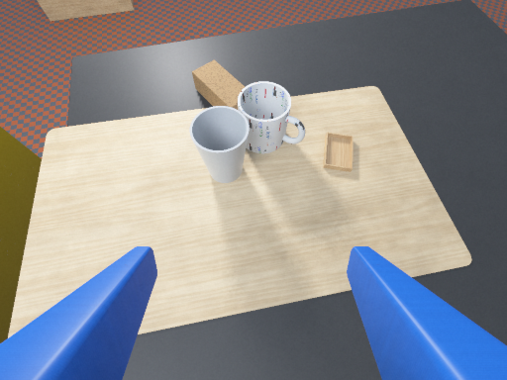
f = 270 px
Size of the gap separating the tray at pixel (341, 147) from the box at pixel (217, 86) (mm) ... 137
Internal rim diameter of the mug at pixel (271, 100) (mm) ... 72
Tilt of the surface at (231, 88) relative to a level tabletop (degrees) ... 0
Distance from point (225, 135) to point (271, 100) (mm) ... 102
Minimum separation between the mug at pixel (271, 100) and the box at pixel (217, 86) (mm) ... 12
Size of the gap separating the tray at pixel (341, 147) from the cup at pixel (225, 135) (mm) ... 129
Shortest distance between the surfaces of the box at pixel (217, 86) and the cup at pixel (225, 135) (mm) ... 60
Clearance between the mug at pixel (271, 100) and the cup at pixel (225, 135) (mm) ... 16
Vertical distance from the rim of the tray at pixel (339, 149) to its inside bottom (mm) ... 8
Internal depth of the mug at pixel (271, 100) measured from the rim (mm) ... 77
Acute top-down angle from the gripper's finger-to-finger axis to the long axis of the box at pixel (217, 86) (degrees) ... 50
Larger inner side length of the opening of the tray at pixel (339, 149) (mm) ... 62
